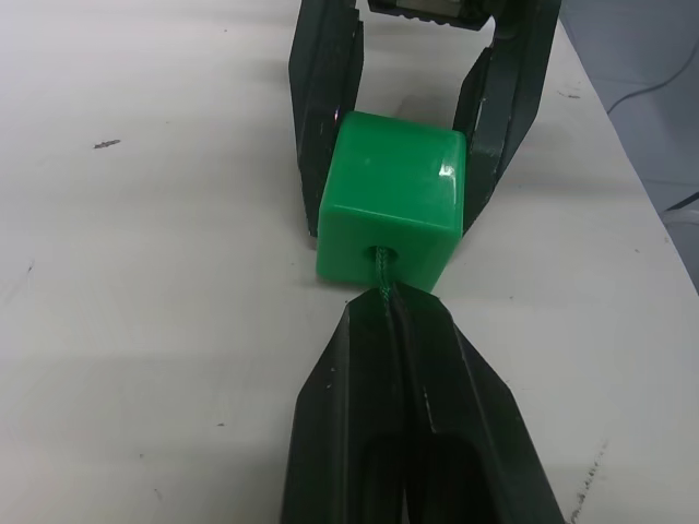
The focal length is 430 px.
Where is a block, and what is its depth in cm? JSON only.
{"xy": [397, 175], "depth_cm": 9.1}
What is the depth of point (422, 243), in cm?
9.0
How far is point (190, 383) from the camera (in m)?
0.09
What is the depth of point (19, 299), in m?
0.10
